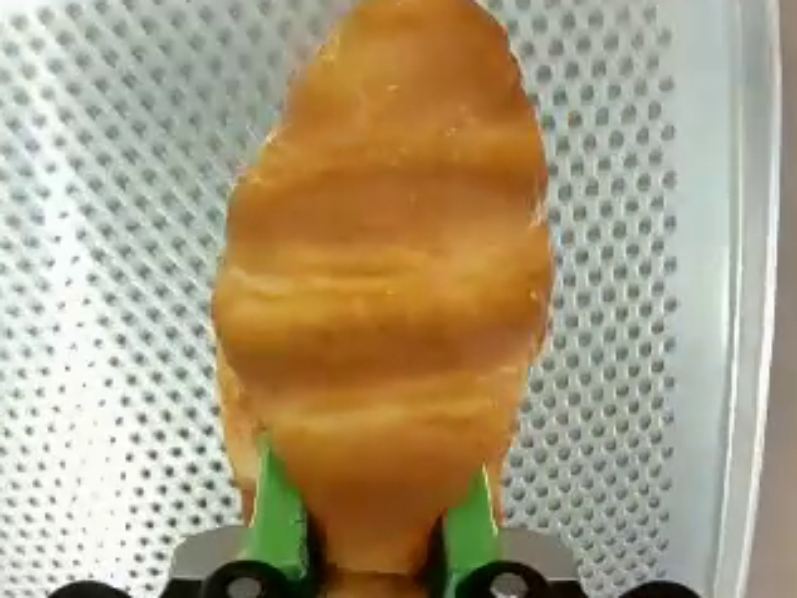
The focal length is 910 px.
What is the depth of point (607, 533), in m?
0.305
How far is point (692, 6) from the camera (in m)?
0.243
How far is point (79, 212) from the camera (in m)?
0.256
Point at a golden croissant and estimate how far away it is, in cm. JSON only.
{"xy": [380, 295], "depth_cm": 11.8}
